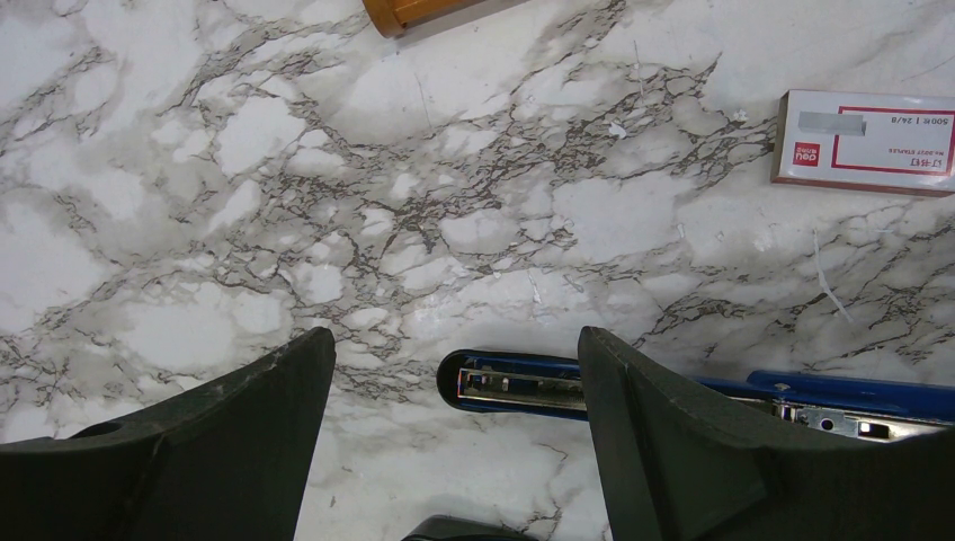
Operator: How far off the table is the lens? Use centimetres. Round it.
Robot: about 24 centimetres
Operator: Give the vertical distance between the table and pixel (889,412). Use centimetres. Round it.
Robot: about 3 centimetres
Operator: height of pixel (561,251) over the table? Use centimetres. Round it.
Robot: about 0 centimetres
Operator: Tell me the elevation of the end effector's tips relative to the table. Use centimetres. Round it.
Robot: about 10 centimetres
